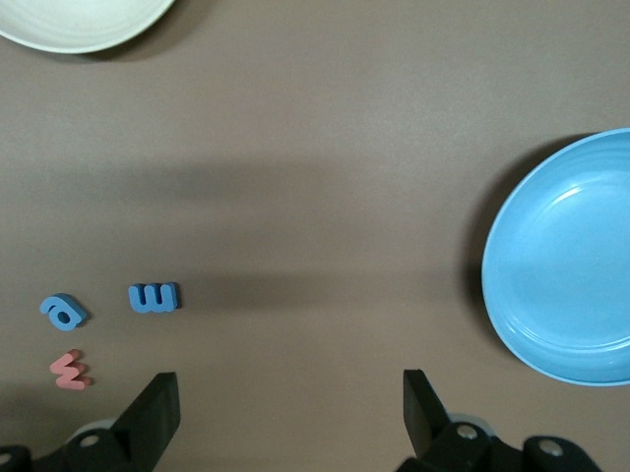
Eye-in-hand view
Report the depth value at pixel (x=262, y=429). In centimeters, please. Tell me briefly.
I'd say 34.6 cm.
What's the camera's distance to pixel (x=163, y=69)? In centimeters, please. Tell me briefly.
It's roughly 28.0 cm from the lens.
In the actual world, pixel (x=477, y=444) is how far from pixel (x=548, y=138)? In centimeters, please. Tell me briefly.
Just about 26.1 cm.
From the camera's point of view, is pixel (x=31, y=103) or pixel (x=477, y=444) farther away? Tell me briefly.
Pixel (x=31, y=103), it's more distant.
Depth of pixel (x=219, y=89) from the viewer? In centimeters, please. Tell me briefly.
Estimated at 28.2 cm.
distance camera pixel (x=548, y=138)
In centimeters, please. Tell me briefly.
I'd estimate 28.3 cm.
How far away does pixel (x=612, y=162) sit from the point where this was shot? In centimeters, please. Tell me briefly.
Roughly 27.6 cm from the viewpoint.
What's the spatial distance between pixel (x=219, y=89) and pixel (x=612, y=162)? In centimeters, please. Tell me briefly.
Straight line: 29.5 cm.
